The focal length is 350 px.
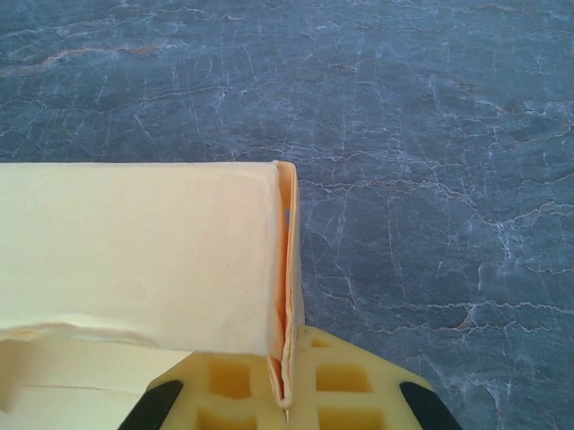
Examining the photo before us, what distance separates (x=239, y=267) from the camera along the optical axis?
0.080m

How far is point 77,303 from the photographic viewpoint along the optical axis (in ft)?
0.258

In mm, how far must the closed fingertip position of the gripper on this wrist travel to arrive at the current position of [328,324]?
66

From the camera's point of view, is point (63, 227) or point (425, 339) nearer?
point (63, 227)

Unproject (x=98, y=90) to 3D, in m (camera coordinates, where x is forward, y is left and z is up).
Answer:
(0.223, 0.123, 0.078)

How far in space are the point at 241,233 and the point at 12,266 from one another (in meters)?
0.056

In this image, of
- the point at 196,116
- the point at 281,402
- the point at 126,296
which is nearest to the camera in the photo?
the point at 281,402

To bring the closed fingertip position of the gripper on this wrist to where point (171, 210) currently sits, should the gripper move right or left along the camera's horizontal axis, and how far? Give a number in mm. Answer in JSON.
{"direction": "left", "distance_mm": 30}

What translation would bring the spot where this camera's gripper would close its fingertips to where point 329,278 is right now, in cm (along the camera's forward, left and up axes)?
(7.0, -1.8, 0.4)

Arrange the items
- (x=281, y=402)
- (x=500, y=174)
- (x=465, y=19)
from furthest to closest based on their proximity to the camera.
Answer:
(x=465, y=19)
(x=500, y=174)
(x=281, y=402)

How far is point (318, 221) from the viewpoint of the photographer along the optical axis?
176mm

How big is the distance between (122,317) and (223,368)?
0.026 m

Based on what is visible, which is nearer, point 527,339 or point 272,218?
point 272,218

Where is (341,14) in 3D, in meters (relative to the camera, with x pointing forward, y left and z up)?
(0.239, -0.035, 0.135)

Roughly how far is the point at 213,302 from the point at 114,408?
0.116m

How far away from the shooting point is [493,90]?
204 millimetres

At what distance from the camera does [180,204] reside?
87mm

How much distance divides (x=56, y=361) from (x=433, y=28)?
28.5 centimetres

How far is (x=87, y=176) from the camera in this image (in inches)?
3.70

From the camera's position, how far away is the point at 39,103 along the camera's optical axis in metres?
0.221

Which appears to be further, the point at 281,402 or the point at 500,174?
the point at 500,174

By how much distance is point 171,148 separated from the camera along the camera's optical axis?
20.0 cm

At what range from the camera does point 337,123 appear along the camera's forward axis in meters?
0.201

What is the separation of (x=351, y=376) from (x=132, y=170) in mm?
75

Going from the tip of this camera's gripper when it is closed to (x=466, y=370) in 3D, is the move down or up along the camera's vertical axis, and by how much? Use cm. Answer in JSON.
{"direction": "down", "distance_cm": 3.1}

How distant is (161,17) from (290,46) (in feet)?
0.324

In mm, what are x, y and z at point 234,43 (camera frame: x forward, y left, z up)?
(233, 37, 113)
